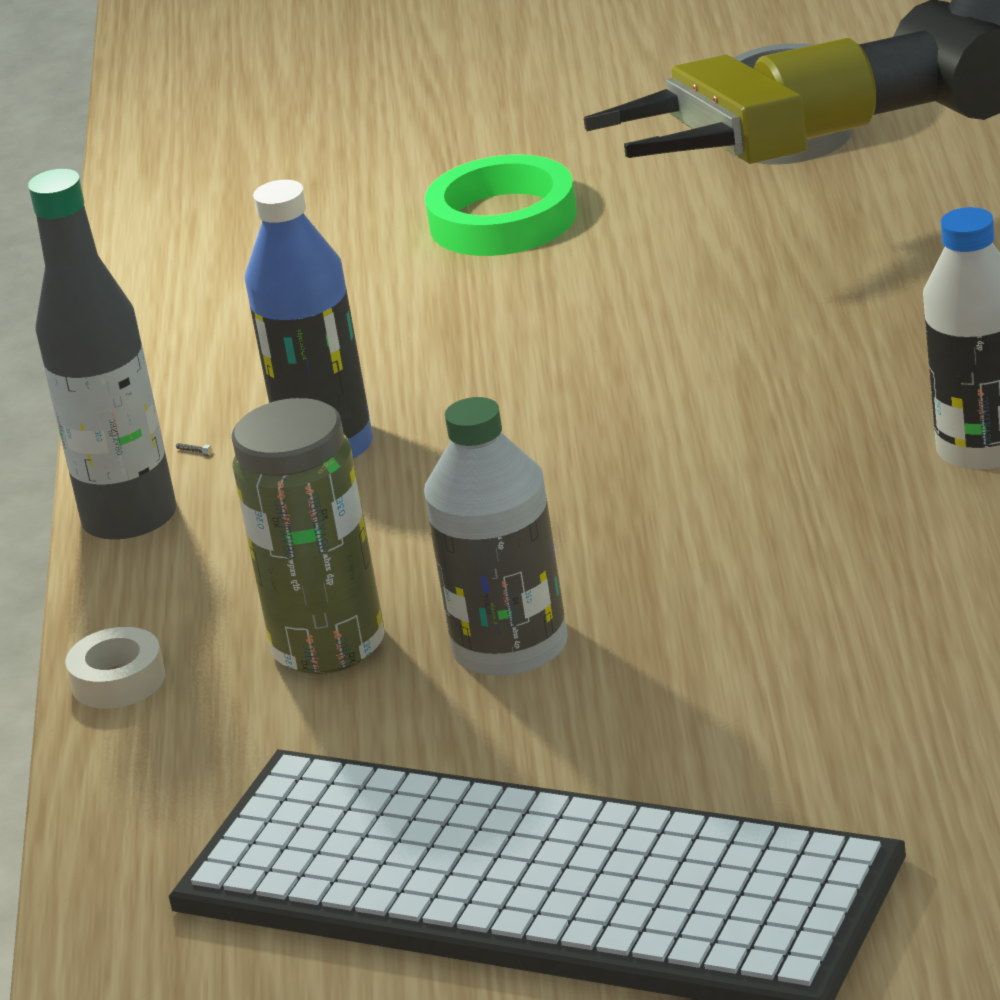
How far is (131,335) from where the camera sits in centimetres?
213.5

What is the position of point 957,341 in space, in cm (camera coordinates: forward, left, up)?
(208.0, -26.5, 9.2)

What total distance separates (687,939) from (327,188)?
92.8 cm

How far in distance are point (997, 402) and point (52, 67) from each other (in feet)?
7.89

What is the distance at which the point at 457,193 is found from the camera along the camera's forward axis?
249.2cm

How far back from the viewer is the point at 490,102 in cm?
263.8

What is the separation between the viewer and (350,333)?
220.2 centimetres

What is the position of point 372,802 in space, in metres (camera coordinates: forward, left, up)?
(1.897, 0.067, -0.160)

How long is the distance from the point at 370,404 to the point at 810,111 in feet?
1.10

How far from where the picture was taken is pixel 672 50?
267.1cm

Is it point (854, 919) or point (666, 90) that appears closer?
point (854, 919)

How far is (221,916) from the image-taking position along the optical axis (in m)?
1.85

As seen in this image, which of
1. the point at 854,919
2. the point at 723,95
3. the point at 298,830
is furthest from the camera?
the point at 723,95

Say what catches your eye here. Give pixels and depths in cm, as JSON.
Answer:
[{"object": "jar", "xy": [307, 535], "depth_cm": 198.0}]

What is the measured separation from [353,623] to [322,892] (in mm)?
224

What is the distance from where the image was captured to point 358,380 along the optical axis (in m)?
2.22

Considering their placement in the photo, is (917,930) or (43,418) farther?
(43,418)

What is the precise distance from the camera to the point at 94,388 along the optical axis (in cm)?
213.3
